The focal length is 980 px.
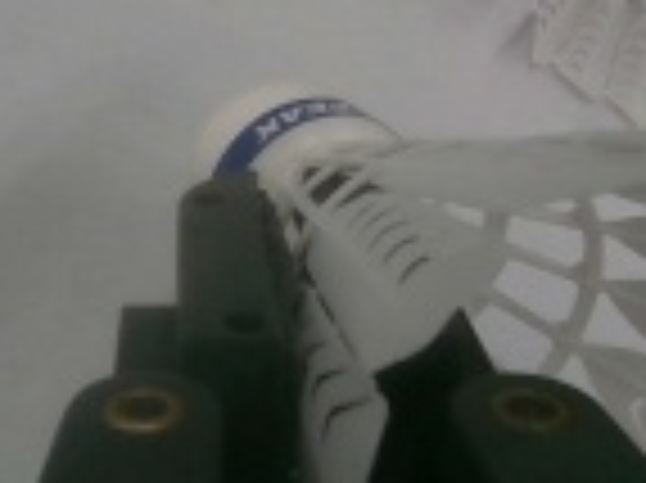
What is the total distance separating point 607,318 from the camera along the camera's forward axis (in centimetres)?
17.6

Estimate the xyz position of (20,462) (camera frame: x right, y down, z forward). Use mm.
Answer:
(-41, 30, 131)

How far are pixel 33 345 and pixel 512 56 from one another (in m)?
0.11

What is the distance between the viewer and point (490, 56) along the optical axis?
0.650 ft

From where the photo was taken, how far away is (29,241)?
14.5 cm

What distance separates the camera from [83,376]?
0.14 metres

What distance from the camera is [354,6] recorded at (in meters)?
0.19

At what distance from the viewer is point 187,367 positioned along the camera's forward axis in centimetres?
8.1

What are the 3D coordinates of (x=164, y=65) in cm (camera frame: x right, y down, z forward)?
(-2.8, -3.1, 16.8)

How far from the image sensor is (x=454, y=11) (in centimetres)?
20.0

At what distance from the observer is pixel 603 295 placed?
177mm

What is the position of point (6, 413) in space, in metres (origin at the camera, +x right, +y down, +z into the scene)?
(-0.044, 0.024, 0.133)

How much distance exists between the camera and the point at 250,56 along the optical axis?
176 millimetres
